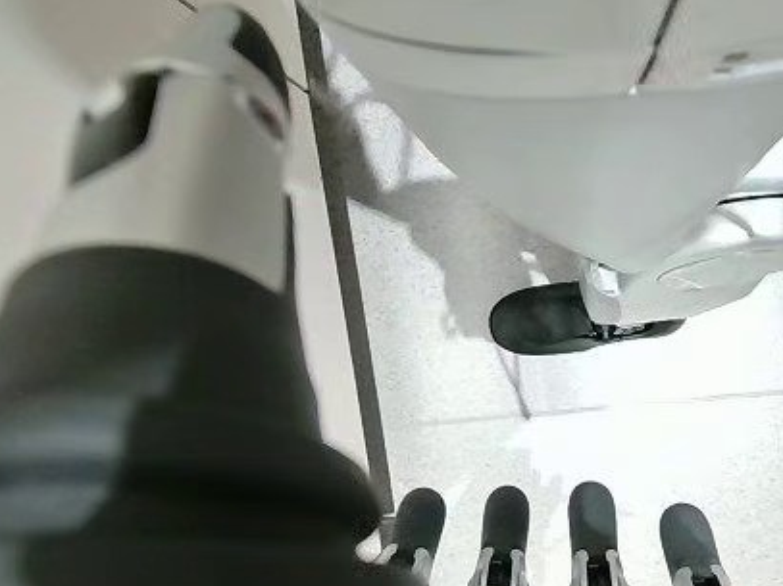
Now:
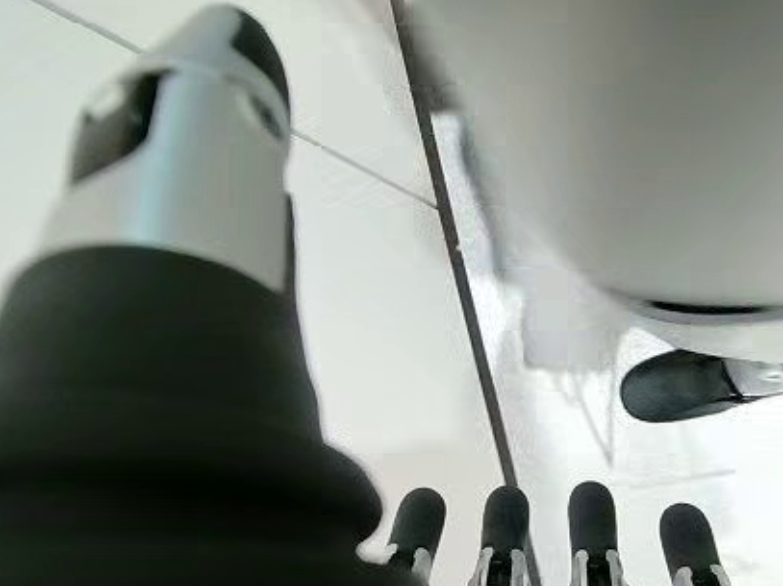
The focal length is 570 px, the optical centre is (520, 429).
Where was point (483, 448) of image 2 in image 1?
[337, 359]
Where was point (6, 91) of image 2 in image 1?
out of view
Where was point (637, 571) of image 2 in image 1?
hidden
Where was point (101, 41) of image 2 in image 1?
out of view
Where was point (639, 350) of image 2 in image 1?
[513, 280]
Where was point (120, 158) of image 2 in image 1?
on the gripper
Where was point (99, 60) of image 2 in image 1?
out of view
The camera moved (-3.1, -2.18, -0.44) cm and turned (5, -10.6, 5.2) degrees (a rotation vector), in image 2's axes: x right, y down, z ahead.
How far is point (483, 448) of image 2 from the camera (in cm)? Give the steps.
Match in image 1: (337, 359)
Lens distortion: small
With the camera's turn undone = (337, 359) rotated by (-5, 10.6, -5.2) degrees = (446, 422)
Shift in x = 446 - 483 = -37 px
Pixels from centre = 446 - 520 = -74 px
Depth = (focal length * move right - pixels from centre * move ahead) / shift = (570 * (-3.1) - (-74) * (-0.44)) / (-37) = (-1767 - 32.56) / (-37) = -1799.56 / (-37) = 48.6 cm
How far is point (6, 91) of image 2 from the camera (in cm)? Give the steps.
Match in image 1: out of view, so can't triangulate
Depth by eye ≈ 18.0 cm
